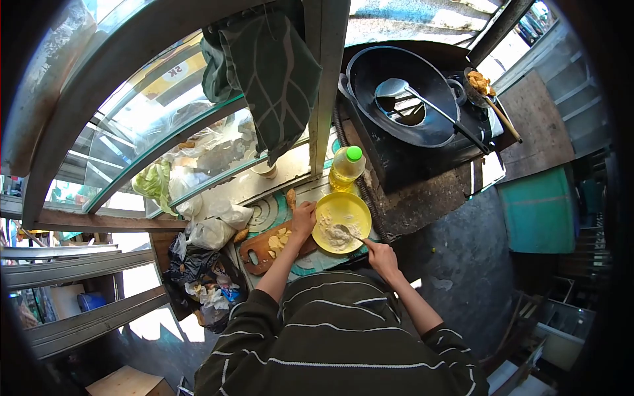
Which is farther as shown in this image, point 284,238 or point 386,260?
point 284,238

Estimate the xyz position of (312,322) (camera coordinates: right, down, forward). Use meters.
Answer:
(0.005, 0.180, 0.272)

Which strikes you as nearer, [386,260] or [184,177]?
[386,260]

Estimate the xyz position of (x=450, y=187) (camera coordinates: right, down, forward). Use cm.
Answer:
(51.4, -5.9, 60.4)

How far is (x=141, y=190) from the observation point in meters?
0.359

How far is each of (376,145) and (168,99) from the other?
58.0 cm

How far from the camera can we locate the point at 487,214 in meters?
1.303

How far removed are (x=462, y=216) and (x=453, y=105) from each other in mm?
1236

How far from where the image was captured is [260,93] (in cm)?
13.2

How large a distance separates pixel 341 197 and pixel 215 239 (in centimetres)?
39.4

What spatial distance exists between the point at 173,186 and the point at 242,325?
0.495 metres

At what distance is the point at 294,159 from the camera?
23.64 inches

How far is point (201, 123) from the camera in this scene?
215 millimetres

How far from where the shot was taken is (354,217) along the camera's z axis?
601 millimetres

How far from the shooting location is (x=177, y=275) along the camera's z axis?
453 mm

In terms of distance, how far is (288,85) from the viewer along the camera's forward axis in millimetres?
142

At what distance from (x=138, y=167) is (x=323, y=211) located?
0.498 metres

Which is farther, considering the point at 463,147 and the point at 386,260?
the point at 463,147

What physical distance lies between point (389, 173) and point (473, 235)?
4.764 feet

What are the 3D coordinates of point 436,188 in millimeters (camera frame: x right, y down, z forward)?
(445, -55, 610)

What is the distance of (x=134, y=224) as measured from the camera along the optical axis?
1.074 feet
